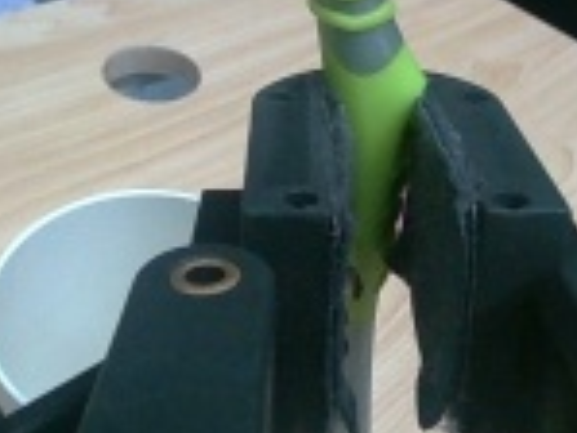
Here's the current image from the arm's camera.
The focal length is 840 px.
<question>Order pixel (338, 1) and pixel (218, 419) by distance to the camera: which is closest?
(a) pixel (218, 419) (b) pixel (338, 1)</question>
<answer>(a) pixel (218, 419)</answer>
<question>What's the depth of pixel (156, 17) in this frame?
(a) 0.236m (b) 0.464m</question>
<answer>(b) 0.464m</answer>
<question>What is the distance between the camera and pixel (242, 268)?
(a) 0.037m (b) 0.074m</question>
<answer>(b) 0.074m</answer>
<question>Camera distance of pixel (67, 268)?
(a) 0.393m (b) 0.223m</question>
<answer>(b) 0.223m</answer>
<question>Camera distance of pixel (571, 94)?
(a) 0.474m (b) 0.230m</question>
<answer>(a) 0.474m</answer>
